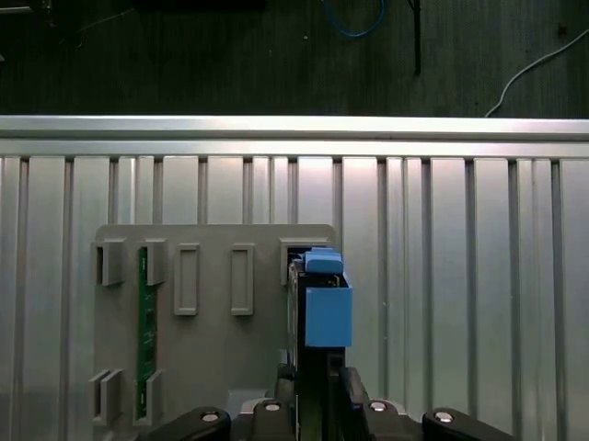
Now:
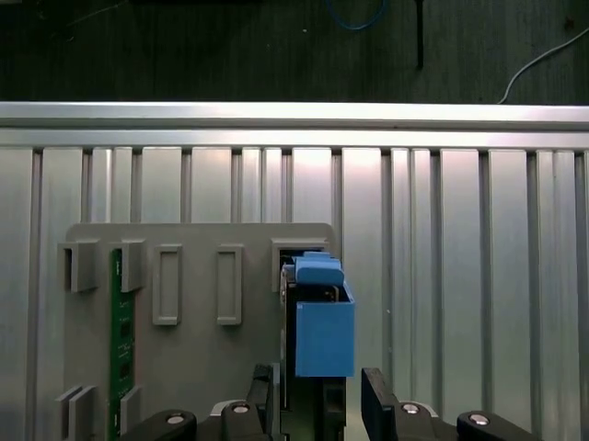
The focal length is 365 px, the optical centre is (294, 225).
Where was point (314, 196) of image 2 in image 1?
[317, 200]
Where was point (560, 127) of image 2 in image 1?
[538, 138]
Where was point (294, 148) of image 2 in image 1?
[299, 157]
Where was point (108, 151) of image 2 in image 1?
[132, 159]
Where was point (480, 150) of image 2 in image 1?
[467, 158]
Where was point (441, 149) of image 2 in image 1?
[431, 158]
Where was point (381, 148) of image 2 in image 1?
[377, 157]
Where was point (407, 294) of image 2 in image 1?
[400, 288]
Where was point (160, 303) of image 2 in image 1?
[180, 296]
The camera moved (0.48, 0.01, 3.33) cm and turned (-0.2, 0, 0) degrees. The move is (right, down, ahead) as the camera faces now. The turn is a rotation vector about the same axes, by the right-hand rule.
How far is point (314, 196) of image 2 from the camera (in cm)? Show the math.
In image 1: (317, 200)
Lens distortion: small
Without the rotation = (317, 200) rotated by (0.2, 0, 0) degrees = (317, 199)
Parallax in x = 317 − 314 = 3 px, too small to triangulate
Depth ≈ 28.8 cm
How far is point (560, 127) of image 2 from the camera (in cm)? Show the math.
In image 1: (538, 138)
Lens distortion: small
Without the rotation = (538, 138) rotated by (0.2, 0, 0) degrees = (538, 137)
Parallax in x = 538 − 560 = -22 px
Pixels from centre = 538 − 294 = 244 px
Depth = (focal length × move right − pixels from centre × move ahead) / parallax = (365 × 0.48 − 244 × 3.33) / (-22) = (175.2 − 812.52) / (-22) = -637.32 / (-22) = 29.0 cm
